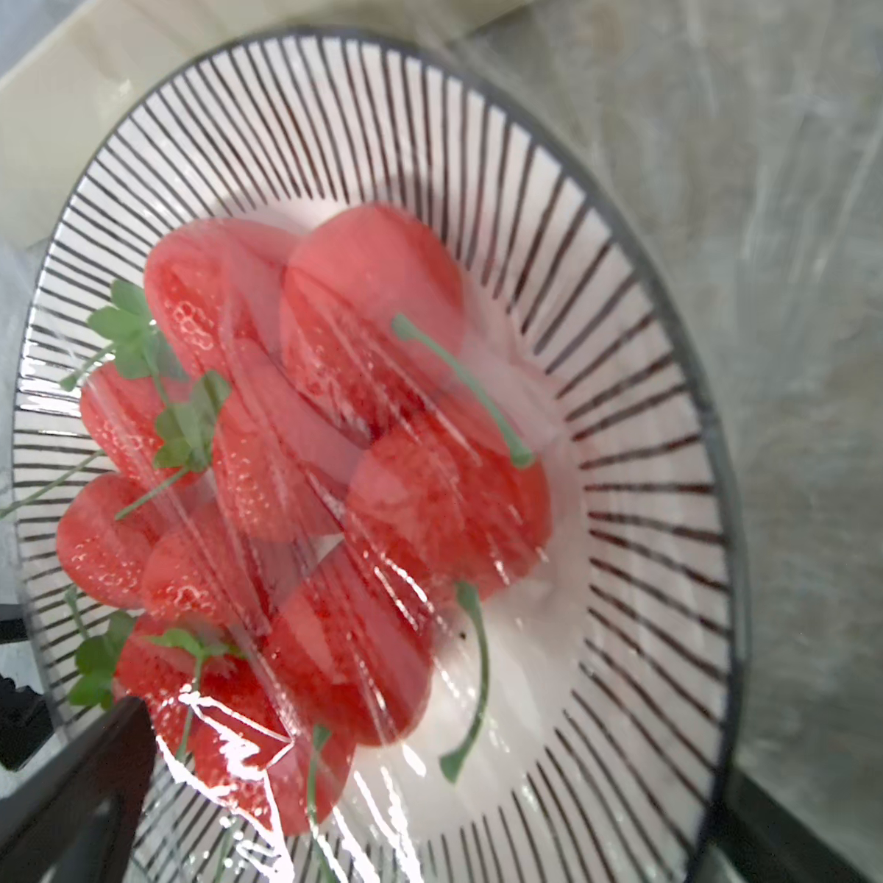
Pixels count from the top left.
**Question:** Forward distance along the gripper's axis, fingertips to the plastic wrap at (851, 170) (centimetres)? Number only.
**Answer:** 3.7

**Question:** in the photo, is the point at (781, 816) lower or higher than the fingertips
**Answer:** lower

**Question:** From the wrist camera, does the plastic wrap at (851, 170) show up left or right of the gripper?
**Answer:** right

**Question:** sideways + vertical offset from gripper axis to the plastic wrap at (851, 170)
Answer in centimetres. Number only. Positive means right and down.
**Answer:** 8.0, -8.9

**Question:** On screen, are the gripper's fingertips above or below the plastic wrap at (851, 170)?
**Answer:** below

